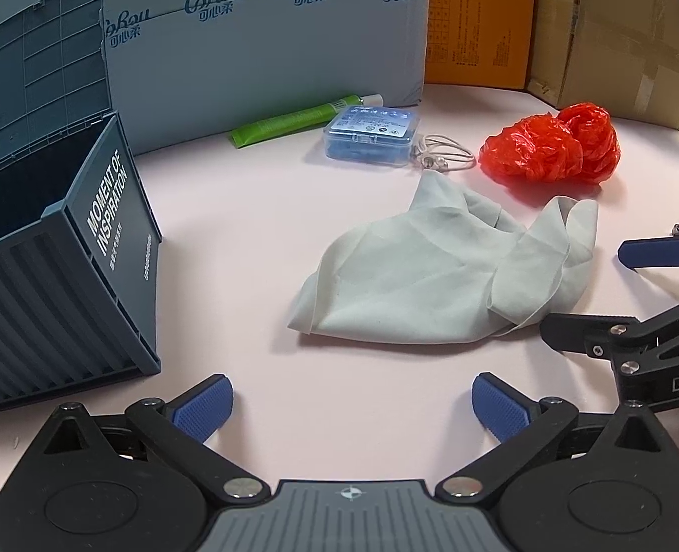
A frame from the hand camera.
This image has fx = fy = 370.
In the actual world, the green tube at [292, 119] is how far from the crumpled grey cloth at [443, 275]?
=> It's about 0.241 metres.
What's the depth to the red plastic bag at [552, 148]?
=> Depth: 0.220 metres.
Find the distance between the orange box at [478, 16] and the camera.
=> It's roughly 0.391 metres from the lens.
